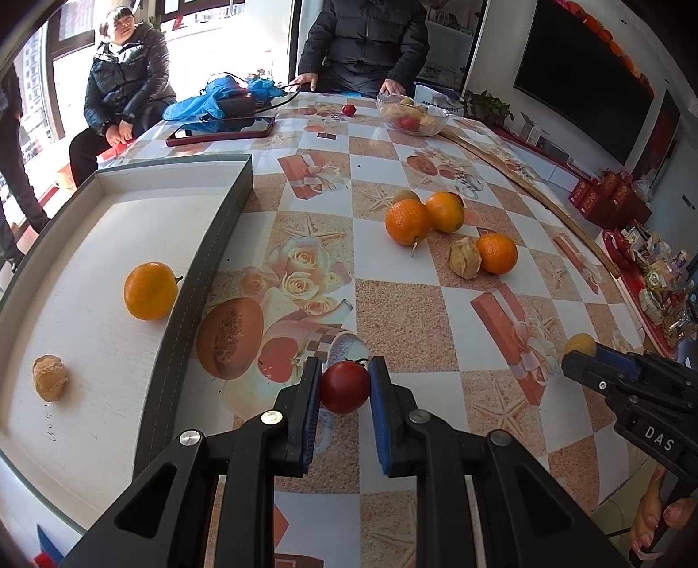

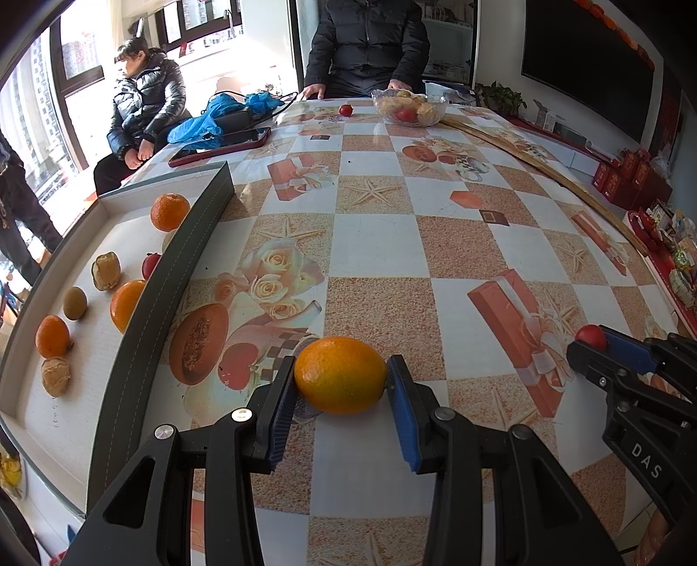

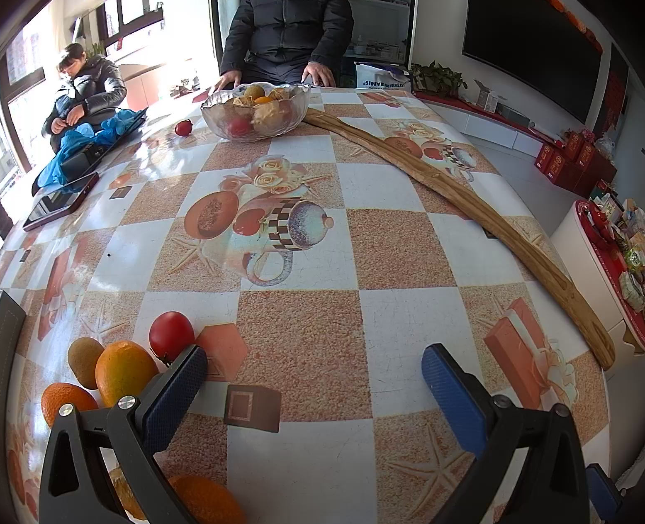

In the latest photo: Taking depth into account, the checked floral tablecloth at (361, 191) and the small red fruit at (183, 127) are 252 millimetres apart.
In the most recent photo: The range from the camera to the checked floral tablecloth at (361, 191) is 189 millimetres.
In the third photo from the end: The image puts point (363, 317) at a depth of 165 millimetres.
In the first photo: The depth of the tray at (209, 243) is 151 millimetres.
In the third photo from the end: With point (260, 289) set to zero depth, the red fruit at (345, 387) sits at -60 millimetres.
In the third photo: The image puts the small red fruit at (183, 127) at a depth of 262 millimetres.
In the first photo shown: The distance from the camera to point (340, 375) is 108 millimetres.
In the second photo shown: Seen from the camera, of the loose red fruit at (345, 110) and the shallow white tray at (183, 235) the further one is the loose red fruit.
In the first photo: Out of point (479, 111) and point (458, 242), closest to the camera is point (458, 242).
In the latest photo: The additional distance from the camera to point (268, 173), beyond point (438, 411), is 108 millimetres.
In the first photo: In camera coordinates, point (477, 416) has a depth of 132 millimetres.
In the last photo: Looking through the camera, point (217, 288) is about 132 millimetres away.
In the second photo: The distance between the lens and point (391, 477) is 94 millimetres.
